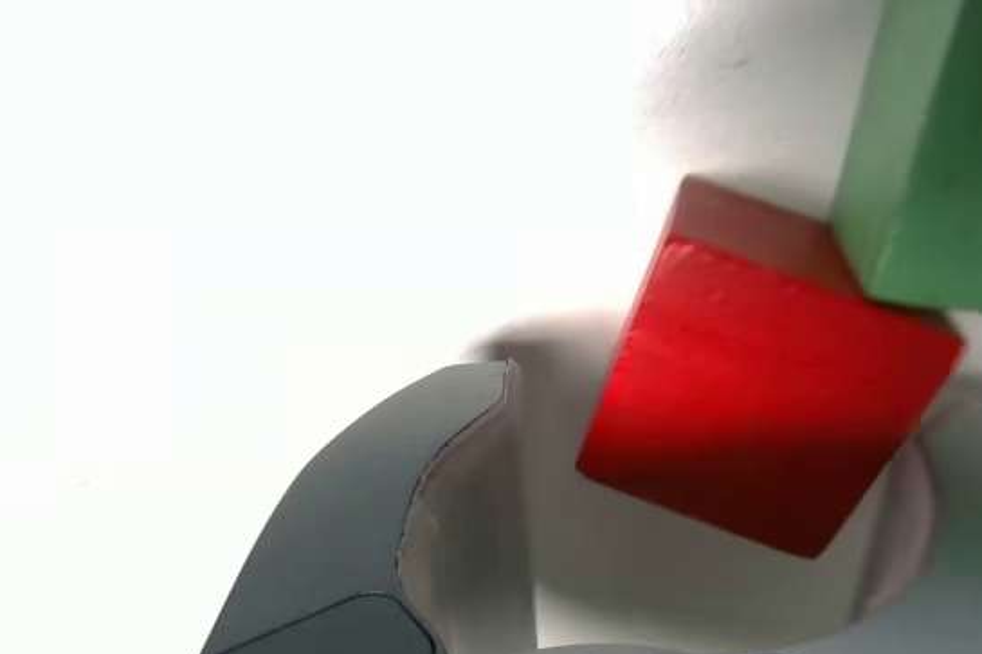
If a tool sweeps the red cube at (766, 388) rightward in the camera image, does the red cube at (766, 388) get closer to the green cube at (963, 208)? Yes.
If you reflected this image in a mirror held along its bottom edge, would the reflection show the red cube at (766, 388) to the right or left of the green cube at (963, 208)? Left.
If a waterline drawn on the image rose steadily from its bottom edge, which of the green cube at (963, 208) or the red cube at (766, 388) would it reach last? The green cube.
